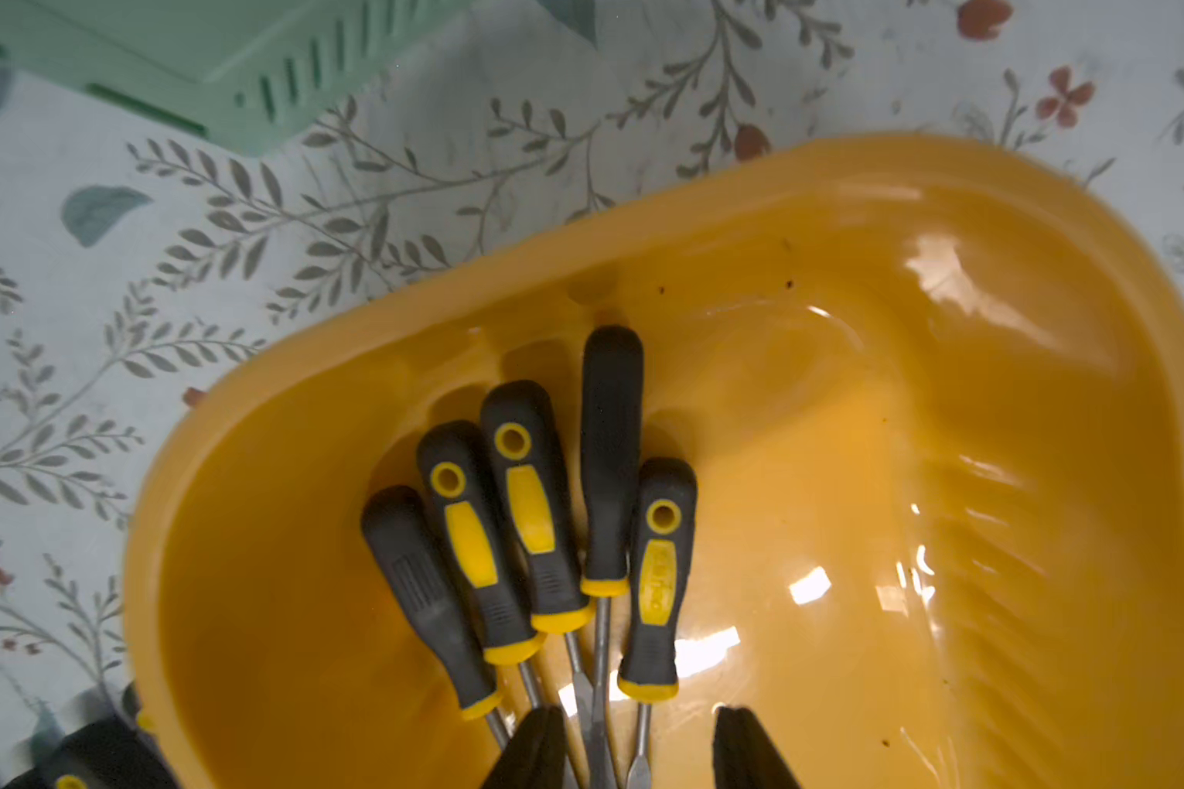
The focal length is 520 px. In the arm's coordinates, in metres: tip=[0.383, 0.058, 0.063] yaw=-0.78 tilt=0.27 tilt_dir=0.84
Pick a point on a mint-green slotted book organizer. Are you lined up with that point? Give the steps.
Mint-green slotted book organizer: at (230, 63)
Spot straight below the gripper: (649, 618)
Offset right in the picture ≈ -0.079 m
Offset up in the picture ≈ 0.114 m
Picture right, in the arm's axes = (cos(yaw), sin(yaw)) = (cos(-0.78), sin(-0.78)) = (0.711, -0.703)
Picture up, in the arm's axes = (-sin(yaw), cos(yaw)) = (0.703, 0.711)
Move = offset right * picture right + offset up * picture up = -0.079 * (0.711, -0.703) + 0.114 * (0.703, 0.711) = (0.024, 0.137) m
Goal = tip + move = (0.383, 0.058) + (0.024, 0.137) = (0.407, 0.195) m
Length of the move = sqrt(0.024^2 + 0.137^2) = 0.139 m
Lined up (within 0.02 m)? 0.139 >= 0.02, so no
